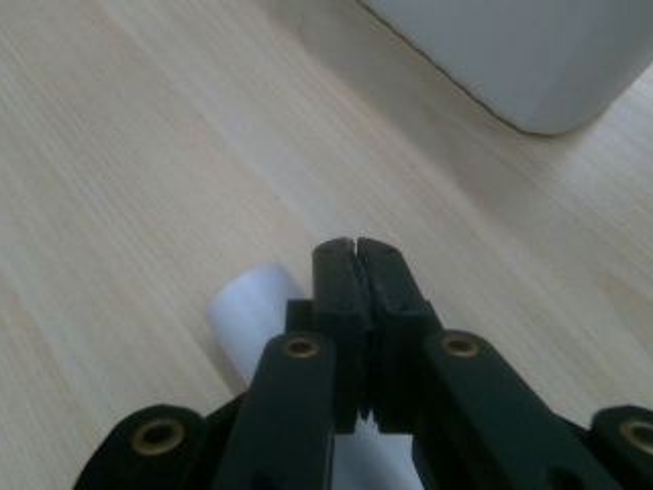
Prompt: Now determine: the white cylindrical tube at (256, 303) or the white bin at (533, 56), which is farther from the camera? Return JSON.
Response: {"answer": "white bin"}

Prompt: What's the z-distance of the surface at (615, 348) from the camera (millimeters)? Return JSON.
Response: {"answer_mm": 137}

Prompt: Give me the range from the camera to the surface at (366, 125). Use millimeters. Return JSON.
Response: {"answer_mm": 166}

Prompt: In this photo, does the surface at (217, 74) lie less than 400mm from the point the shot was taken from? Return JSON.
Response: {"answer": true}

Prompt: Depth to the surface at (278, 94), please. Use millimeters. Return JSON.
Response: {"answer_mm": 168}

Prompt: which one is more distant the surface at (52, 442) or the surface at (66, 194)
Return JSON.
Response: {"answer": "surface at (66, 194)"}

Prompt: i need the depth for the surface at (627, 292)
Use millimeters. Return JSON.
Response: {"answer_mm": 146}

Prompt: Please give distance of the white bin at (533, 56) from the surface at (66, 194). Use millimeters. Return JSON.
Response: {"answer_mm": 158}

